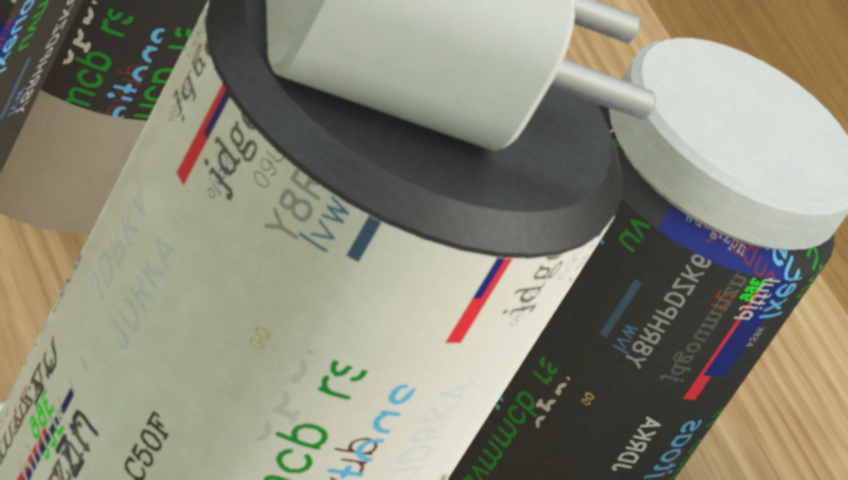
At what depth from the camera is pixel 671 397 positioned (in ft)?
2.27

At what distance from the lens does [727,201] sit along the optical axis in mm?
659

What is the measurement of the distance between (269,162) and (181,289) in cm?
2.7

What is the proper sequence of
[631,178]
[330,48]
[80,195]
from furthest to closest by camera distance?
1. [80,195]
2. [631,178]
3. [330,48]

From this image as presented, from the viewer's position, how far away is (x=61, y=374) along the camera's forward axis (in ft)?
1.40

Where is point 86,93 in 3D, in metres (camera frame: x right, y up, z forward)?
(-0.084, 0.037, 0.717)

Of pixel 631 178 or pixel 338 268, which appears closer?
pixel 338 268

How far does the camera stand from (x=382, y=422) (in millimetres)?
408

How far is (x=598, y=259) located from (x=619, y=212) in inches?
0.53

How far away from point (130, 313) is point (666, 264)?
0.28 metres

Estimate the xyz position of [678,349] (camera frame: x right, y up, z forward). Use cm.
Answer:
(6.0, -2.6, 68.2)

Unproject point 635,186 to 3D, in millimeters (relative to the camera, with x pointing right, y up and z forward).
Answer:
(49, 13, 670)

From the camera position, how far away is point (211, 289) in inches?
15.75

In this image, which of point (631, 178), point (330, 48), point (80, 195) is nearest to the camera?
point (330, 48)

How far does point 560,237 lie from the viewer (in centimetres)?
39.8

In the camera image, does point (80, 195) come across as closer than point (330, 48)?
No

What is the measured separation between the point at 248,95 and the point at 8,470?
0.274 ft

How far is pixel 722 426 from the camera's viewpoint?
2.670 ft

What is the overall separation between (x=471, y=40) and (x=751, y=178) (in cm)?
28.7

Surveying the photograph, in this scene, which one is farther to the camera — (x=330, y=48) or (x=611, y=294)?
(x=611, y=294)

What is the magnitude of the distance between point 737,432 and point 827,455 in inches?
1.20

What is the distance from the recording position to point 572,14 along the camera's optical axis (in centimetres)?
38.8

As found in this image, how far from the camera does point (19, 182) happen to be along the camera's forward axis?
2.407 feet
